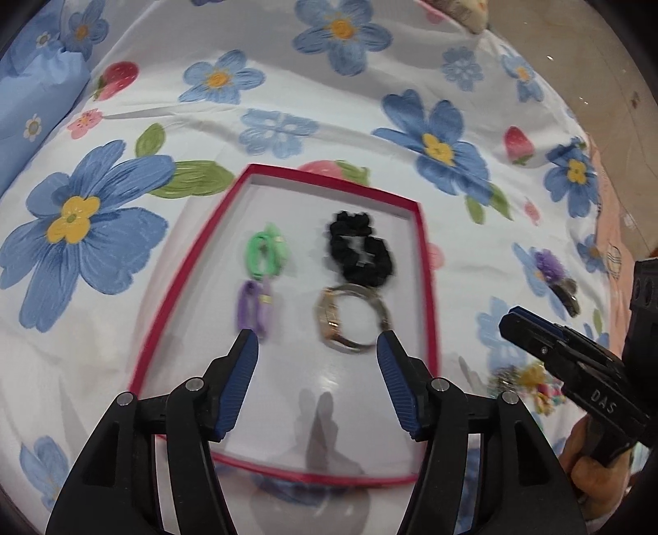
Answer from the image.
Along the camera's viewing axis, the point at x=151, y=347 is 0.15 metres out.
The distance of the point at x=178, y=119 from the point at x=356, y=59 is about 0.32 metres.
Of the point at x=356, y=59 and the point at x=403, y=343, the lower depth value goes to the point at x=403, y=343.
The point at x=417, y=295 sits 0.24 metres from the camera.
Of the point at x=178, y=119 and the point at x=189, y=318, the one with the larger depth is the point at x=178, y=119.
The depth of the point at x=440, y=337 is 0.22 metres.
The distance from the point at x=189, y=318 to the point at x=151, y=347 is 0.04 metres.
